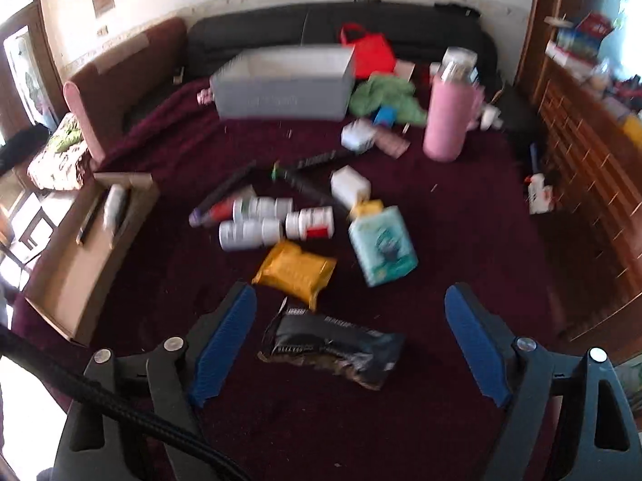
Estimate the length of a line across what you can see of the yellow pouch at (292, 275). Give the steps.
True size ≈ 5.0 cm
Edges: (284, 293), (304, 251)
Size in pixels = √((304 - 284)² + (293 - 251)²) = 47 px
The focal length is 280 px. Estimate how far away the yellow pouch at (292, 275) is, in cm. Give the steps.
Depth = focal length · true size / size in pixels = 280 · 5.0 / 47 = 29.8 cm
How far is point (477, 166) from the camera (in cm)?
42.2
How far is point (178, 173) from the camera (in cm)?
42.2
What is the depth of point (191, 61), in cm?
131.6
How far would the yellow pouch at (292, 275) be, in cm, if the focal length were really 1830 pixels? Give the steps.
Depth = focal length · true size / size in pixels = 1830 · 5.0 / 47 = 194.7 cm
